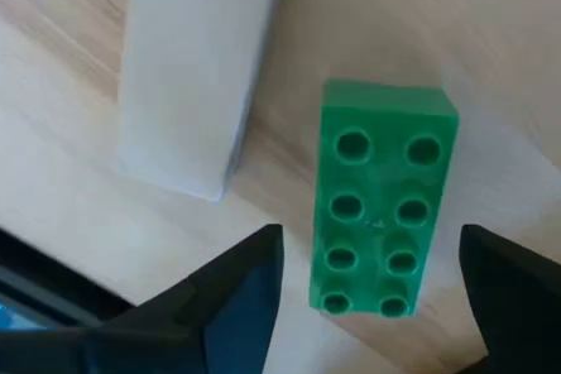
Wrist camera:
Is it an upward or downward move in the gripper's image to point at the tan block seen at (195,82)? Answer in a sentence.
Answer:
Go up.
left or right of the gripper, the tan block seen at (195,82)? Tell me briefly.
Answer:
Going by the photo, left.
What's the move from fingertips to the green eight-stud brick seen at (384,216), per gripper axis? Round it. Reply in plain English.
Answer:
0.00 m to the right, 0.01 m up and 0.01 m back from the fingertips.
